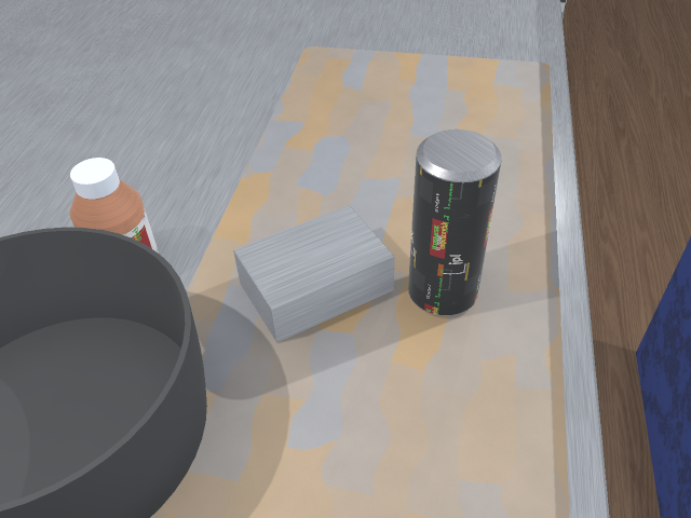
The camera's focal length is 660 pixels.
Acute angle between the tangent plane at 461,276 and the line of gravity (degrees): 0
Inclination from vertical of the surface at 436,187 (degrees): 0
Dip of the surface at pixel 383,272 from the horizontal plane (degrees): 90
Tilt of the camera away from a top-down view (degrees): 45
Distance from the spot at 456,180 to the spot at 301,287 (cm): 13.5
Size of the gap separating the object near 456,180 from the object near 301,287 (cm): 1.1
